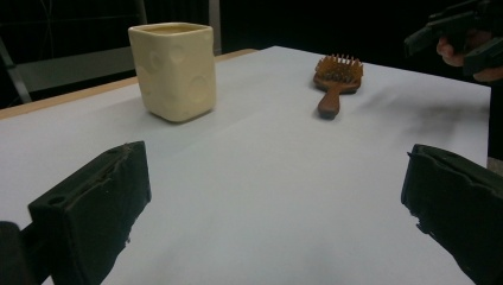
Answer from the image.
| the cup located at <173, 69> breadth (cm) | 9.9 |
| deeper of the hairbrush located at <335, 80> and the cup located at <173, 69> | hairbrush |
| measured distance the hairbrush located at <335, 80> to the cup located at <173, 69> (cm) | 27.7 |
